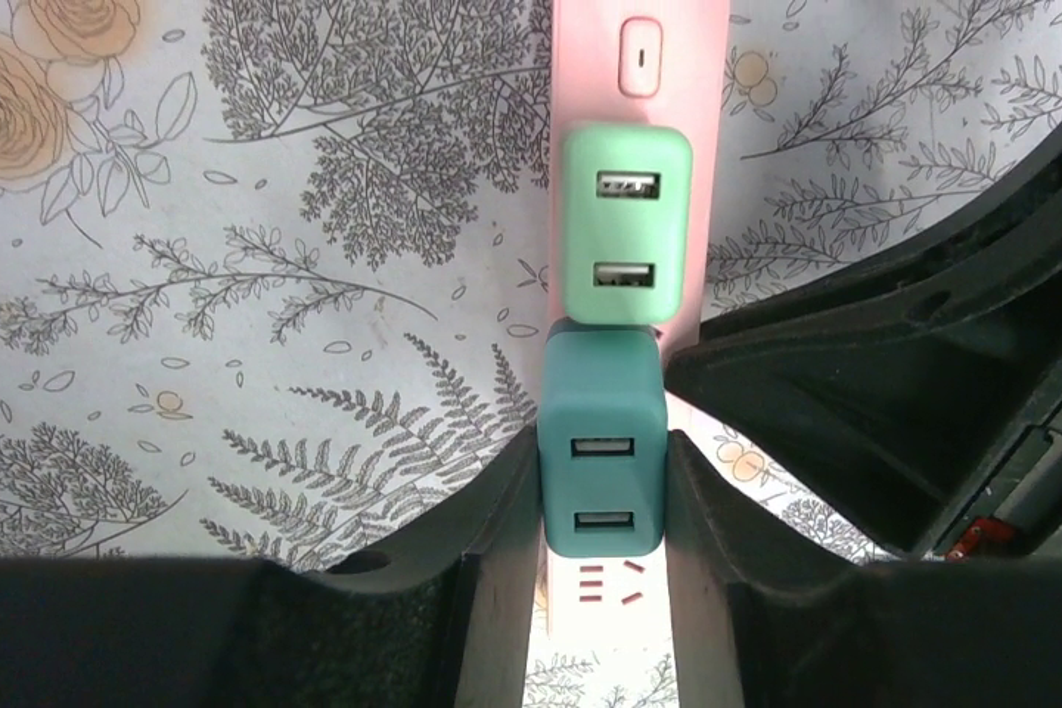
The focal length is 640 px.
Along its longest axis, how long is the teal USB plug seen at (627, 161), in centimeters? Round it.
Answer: 4 cm.
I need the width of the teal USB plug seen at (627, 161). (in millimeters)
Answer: 25 mm.
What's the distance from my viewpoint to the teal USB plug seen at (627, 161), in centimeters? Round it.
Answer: 12 cm.
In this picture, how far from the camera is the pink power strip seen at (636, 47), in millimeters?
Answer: 155 mm.
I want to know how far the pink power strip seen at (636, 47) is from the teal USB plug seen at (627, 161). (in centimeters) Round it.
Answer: 5 cm.
